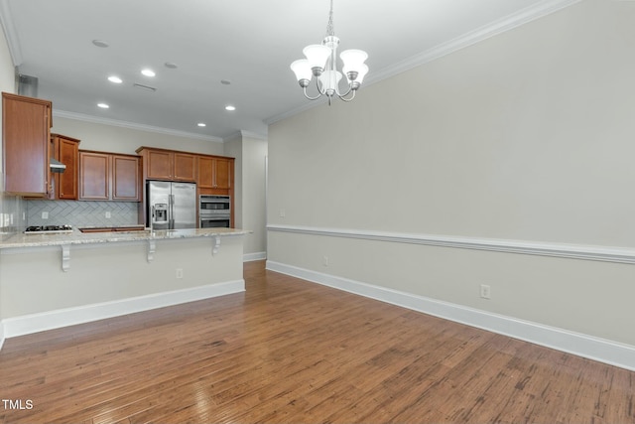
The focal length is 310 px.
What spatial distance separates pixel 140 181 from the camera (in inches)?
236

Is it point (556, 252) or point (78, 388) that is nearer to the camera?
point (78, 388)

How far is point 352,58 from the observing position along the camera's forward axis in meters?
2.27

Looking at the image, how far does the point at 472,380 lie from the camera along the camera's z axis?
7.03 feet

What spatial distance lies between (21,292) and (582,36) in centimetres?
539

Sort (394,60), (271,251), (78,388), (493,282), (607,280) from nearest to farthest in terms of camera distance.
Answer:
(78,388) < (607,280) < (493,282) < (394,60) < (271,251)

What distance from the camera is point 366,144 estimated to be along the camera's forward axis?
4.17 metres

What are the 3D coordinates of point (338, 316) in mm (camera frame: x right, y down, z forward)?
(236, 1151, 3391)

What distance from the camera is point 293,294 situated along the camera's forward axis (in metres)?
4.21

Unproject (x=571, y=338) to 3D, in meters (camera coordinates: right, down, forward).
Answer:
(2.10, 1.04, 2.53)

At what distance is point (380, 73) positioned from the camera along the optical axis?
12.8 feet

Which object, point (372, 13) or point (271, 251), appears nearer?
point (372, 13)

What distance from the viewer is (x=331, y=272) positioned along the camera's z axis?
15.4ft

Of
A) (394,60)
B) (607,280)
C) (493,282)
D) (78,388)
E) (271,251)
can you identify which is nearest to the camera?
(78,388)

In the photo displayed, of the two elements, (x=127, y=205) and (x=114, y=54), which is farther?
(x=127, y=205)

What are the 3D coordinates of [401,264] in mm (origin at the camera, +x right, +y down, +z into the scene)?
(1032, 647, 3777)

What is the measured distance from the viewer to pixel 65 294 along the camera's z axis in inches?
122

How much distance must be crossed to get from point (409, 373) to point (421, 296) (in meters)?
1.45

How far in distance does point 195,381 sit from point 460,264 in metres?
2.67

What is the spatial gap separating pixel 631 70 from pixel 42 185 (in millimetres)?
5366

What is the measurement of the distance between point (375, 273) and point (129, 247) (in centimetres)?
299

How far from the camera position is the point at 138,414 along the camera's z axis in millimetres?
1766

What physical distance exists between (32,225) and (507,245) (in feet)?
22.8
